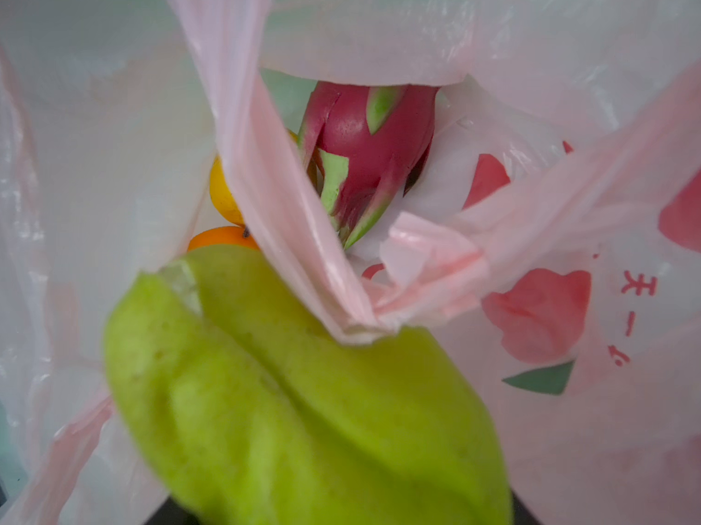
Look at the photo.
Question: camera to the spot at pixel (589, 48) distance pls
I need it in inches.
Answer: ~3.3 inches.

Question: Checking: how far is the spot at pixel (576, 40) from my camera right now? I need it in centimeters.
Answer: ~8.5 centimeters.

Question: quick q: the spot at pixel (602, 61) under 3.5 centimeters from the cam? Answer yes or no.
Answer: No.

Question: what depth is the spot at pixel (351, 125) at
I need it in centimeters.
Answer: ~16.8 centimeters.

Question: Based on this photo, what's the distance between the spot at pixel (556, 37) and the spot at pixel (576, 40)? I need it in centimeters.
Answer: ~0.5 centimeters.

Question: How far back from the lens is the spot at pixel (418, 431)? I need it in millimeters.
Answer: ~67 millimeters.

